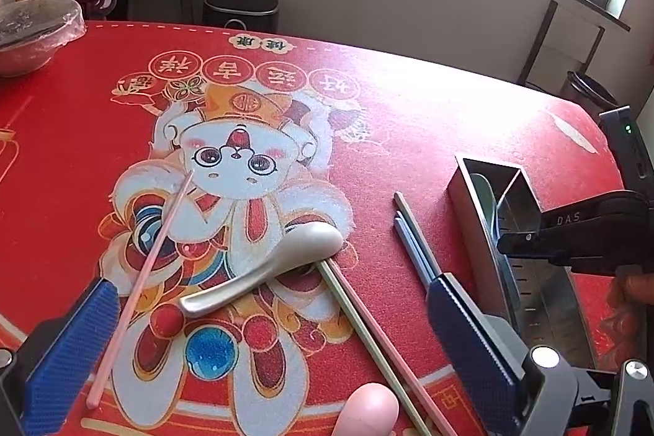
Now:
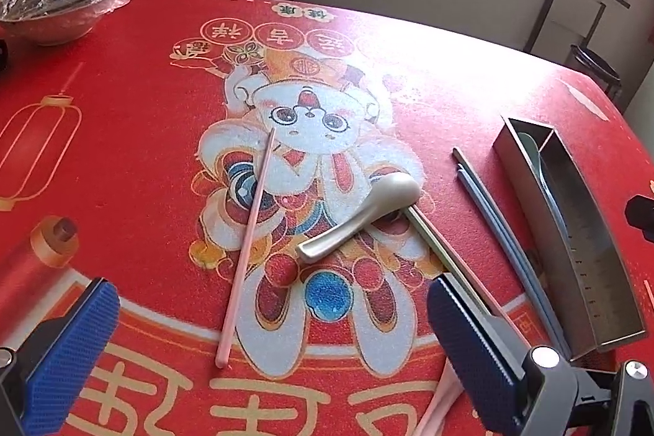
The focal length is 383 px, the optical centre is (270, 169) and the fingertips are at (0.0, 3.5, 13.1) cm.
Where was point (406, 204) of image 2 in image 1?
[321, 257]
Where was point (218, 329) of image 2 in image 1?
[93, 371]
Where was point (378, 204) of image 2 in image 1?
[285, 257]
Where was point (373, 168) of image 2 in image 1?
[293, 215]
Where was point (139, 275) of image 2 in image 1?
[36, 312]
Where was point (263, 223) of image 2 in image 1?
[159, 270]
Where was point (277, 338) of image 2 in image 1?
[149, 389]
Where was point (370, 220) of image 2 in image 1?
[273, 274]
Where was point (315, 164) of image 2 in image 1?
[228, 210]
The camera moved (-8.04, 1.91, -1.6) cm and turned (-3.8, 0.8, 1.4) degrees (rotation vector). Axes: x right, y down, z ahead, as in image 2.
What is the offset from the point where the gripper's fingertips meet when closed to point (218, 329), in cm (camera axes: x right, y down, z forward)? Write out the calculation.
Same point in image 1: (93, 371)
Lens distortion: too large to triangulate
Estimated depth ≈ 22.9 cm
Right of the camera ≈ -3.3 cm
Down from the camera ≈ 10.3 cm
From the fingertips = (right, down, depth) - fingertips = (-3.3, 10.3, 22.9) - (0.0, 3.5, 13.1) = (-3.3, 6.8, 9.8) cm
Between the fingers? no
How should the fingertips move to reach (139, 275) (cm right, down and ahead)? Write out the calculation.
Same point in image 1: (36, 312)
Lens distortion: too large to triangulate
Estimated depth ≈ 24.7 cm
Right of the camera ≈ -9.0 cm
Down from the camera ≈ 7.4 cm
From the fingertips = (right, down, depth) - fingertips = (-9.0, 7.4, 24.7) - (0.0, 3.5, 13.1) = (-9.0, 3.9, 11.6) cm
Between the fingers? no
